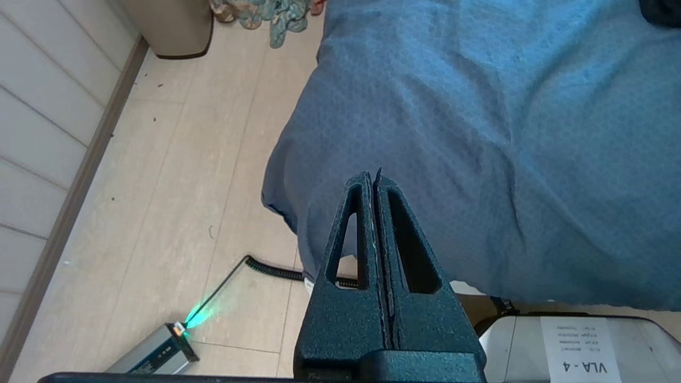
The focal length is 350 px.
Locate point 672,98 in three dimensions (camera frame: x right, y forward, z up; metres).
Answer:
(0.280, 0.282, 0.084)

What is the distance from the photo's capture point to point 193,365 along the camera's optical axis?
858mm

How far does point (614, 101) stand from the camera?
282mm

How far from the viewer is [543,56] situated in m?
0.296

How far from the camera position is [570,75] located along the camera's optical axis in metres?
0.289

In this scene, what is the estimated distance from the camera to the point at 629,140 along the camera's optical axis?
272mm

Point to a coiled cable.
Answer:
(277,271)

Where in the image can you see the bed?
[479, 133]

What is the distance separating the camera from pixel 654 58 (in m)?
0.296

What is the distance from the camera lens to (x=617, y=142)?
0.892 ft

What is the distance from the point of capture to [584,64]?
0.294 meters
